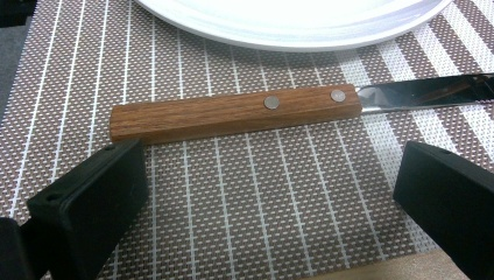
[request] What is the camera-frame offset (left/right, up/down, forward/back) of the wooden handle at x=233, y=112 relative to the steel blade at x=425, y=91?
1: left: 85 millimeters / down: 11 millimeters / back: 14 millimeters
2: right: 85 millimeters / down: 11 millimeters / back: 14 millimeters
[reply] 1
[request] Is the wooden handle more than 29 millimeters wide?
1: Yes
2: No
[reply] 2
